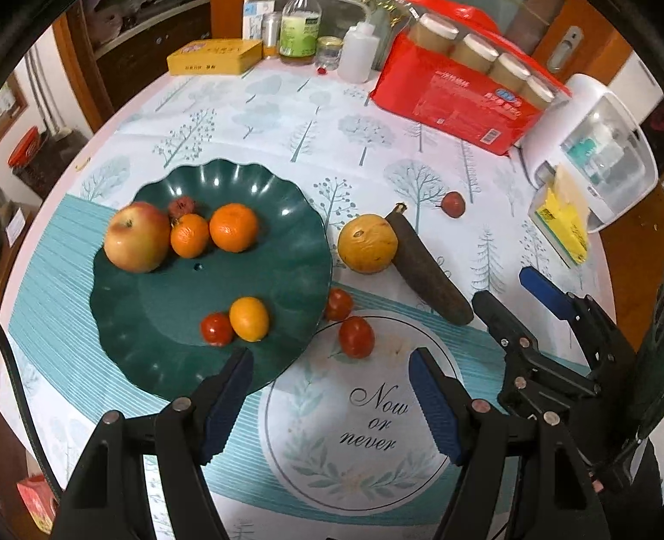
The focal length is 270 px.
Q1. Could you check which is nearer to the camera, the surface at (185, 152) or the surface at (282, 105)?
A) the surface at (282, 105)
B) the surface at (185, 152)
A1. B)

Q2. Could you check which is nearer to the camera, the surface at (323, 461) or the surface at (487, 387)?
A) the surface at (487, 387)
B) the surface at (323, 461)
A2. B)

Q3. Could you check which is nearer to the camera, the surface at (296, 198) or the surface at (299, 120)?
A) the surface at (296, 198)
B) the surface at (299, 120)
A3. A)

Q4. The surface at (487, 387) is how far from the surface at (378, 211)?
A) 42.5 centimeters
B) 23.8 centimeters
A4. B)

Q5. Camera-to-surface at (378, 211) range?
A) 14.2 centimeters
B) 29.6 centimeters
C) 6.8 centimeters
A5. B)

